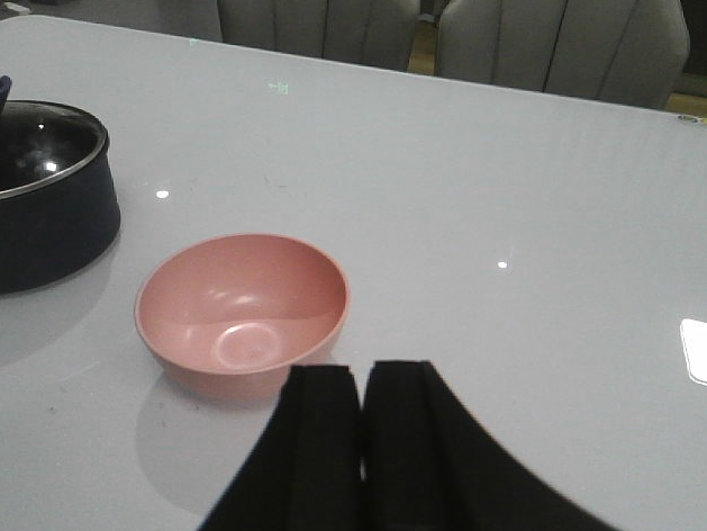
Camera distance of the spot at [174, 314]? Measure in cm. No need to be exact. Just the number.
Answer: 38
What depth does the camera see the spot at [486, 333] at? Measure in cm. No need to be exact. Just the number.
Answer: 42
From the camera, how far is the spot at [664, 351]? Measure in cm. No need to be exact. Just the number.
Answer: 42
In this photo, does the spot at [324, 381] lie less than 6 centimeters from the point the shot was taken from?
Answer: no
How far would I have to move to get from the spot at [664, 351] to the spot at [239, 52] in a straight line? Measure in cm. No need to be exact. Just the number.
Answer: 76
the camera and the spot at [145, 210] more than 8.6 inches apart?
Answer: yes
